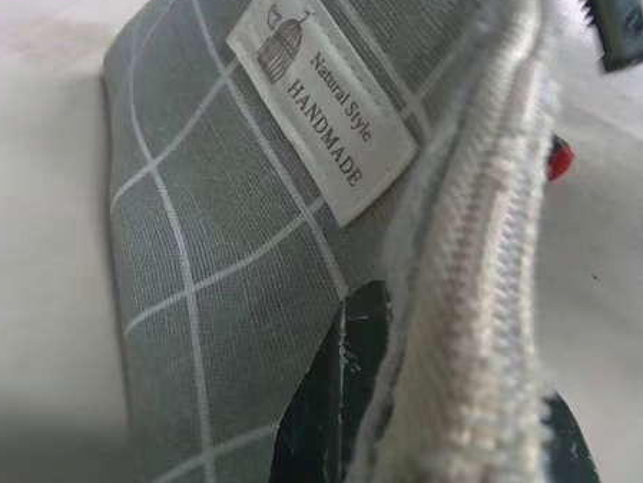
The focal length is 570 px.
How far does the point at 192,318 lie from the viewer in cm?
12.4

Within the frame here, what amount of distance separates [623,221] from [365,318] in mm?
199

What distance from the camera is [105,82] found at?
0.659 ft

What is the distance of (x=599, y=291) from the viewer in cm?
19.4

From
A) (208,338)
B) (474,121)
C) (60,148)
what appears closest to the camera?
(474,121)

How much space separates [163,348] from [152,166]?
0.174 ft

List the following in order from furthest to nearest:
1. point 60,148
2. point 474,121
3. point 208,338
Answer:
point 60,148
point 208,338
point 474,121

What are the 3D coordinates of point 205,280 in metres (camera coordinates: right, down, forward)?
(-0.025, 0.009, 0.126)

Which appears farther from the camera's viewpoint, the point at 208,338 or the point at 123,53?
the point at 123,53

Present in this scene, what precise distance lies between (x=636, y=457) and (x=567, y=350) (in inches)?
1.41

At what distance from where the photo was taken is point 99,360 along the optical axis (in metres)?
0.13

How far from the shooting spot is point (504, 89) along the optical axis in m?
0.07

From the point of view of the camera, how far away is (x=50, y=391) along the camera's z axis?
0.12m

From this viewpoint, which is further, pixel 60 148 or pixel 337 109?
pixel 60 148

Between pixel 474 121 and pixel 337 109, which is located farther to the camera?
pixel 337 109

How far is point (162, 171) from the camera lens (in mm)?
149

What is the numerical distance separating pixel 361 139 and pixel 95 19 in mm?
166

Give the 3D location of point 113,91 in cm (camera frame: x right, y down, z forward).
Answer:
(-6.8, -4.9, 19.0)

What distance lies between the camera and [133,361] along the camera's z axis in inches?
4.98

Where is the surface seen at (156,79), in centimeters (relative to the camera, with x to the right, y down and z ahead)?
(-4.5, -4.4, 15.9)

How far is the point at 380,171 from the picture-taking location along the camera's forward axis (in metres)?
0.10

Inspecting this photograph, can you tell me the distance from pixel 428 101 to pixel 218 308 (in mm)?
61

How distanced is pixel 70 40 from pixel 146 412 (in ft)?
0.50
